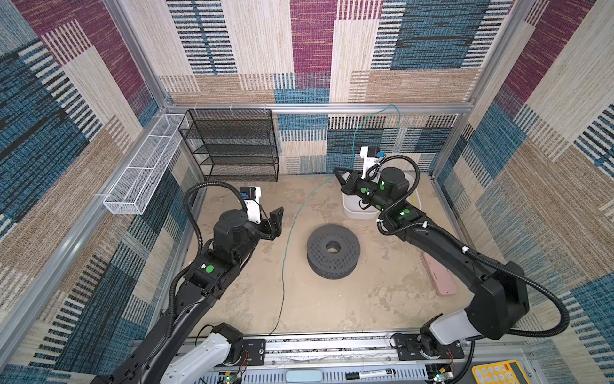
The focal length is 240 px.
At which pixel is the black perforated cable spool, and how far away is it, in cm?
(341, 264), 86.1 cm
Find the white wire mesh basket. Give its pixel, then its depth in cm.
(126, 196), 70.2 cm
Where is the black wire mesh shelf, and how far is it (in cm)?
(226, 145), 112.7 cm
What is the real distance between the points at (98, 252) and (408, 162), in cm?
86.2
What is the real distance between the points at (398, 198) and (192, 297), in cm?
48.6
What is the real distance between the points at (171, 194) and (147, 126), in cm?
27.3
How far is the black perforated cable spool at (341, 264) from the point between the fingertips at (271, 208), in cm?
34.4
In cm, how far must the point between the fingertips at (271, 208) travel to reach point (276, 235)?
10.2
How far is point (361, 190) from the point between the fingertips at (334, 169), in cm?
12.3
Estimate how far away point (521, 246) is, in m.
0.771
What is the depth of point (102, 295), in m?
0.659
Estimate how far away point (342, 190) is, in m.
0.677
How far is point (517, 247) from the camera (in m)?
0.785
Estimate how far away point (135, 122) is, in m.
0.803
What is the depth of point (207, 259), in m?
0.495
